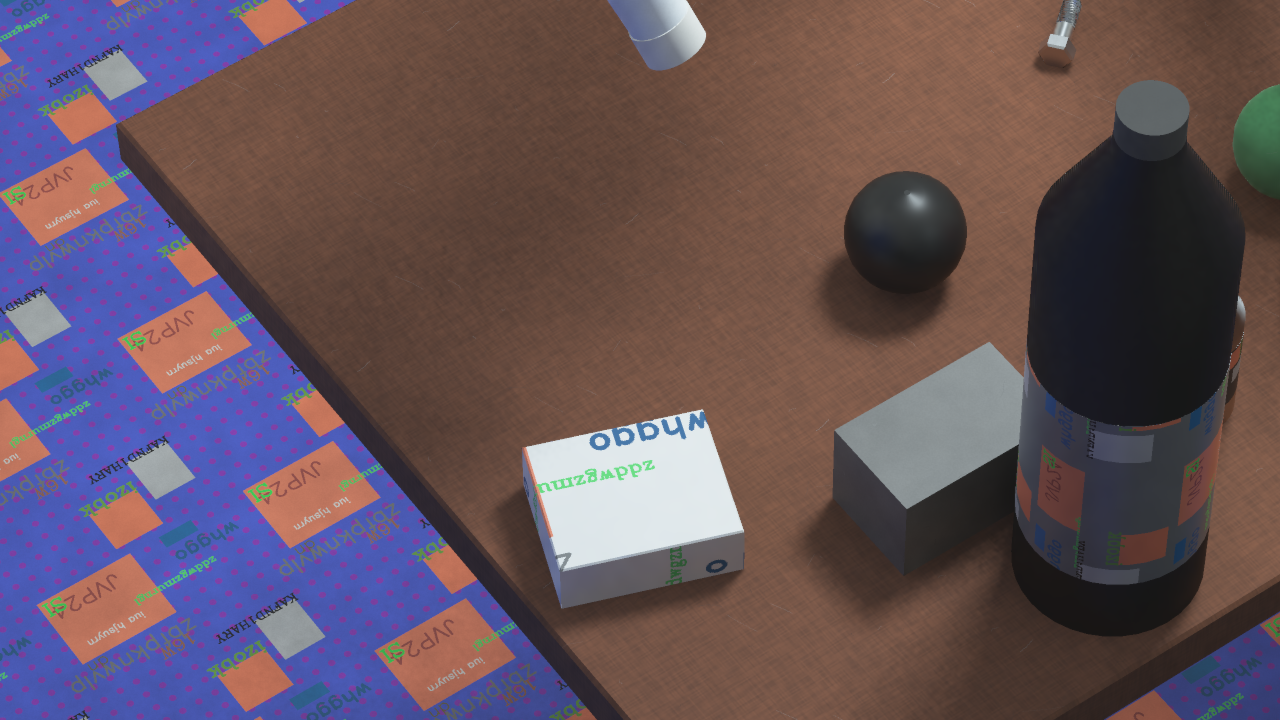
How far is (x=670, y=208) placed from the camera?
7.986 ft

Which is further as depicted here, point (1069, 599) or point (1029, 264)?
point (1029, 264)

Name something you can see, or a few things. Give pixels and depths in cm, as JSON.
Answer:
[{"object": "bolt", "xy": [1061, 36], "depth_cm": 247.9}, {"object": "box", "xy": [633, 508], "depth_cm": 228.6}]

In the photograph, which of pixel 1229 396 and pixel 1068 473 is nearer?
pixel 1068 473

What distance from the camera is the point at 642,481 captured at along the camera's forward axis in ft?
7.53

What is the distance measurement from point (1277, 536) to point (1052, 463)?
162 mm

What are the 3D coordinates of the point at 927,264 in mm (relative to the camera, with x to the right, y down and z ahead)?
(134, -45, 2362)

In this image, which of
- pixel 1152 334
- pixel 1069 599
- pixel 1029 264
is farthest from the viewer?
pixel 1029 264

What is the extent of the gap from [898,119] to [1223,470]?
0.26 meters

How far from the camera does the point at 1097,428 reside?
2.16 m

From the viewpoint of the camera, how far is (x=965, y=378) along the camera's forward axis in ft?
7.55

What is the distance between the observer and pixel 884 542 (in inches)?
90.45

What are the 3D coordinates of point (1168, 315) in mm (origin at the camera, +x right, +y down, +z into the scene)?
(219, -18, 2095)

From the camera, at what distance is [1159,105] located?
2.06 m

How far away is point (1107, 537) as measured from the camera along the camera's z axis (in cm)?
221.6

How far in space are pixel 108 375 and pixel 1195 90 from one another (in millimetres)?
1080

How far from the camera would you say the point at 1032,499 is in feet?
7.32

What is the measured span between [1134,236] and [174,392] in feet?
4.46
